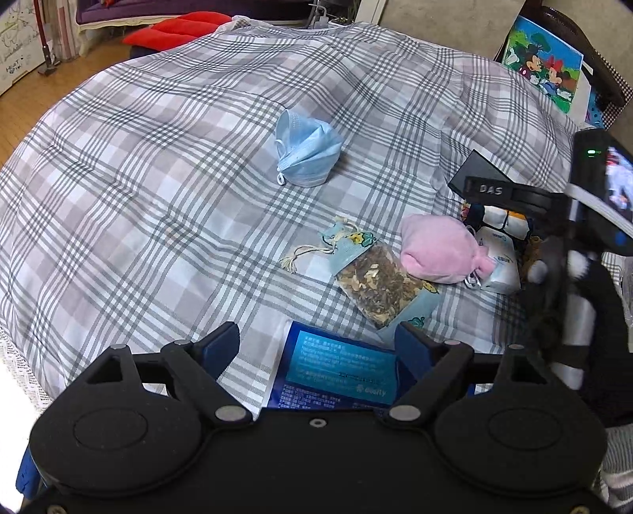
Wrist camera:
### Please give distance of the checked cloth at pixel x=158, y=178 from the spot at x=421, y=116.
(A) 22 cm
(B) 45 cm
B

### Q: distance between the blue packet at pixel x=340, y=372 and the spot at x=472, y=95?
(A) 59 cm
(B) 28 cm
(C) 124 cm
A

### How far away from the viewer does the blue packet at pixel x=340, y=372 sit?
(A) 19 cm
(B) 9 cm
A

